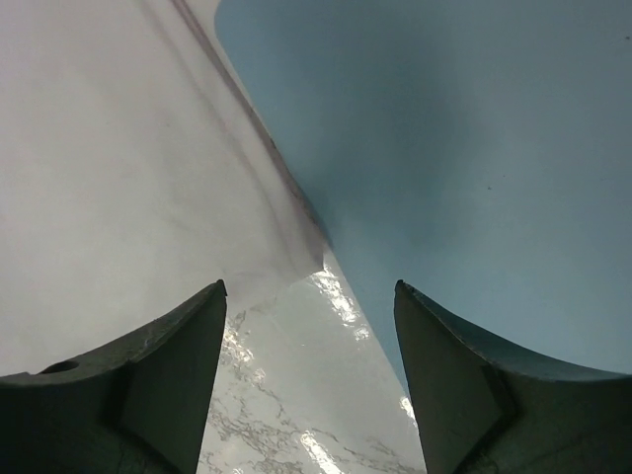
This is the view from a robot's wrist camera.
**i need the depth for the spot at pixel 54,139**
Roughly 7.5 inches.

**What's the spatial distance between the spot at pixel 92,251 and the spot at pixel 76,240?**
Roughly 0.4 inches.

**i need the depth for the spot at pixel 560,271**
Roughly 6.2 inches.

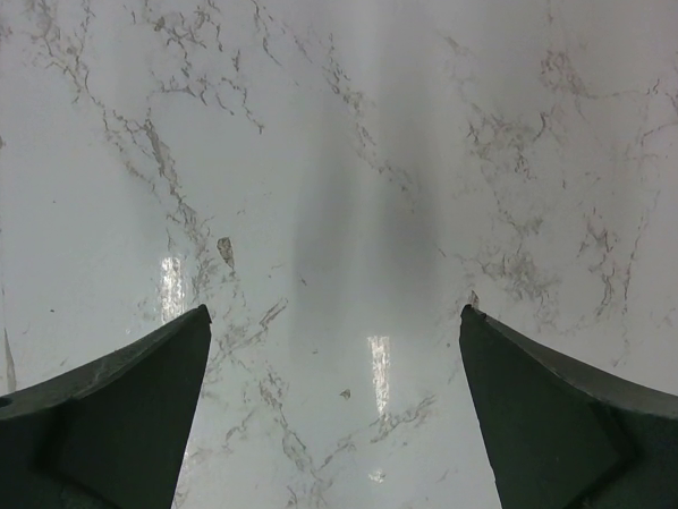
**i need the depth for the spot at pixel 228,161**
Roughly 8.5 inches.

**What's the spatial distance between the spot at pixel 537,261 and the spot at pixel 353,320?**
Roughly 3.9 inches.

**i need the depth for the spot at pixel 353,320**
Roughly 8.8 inches.

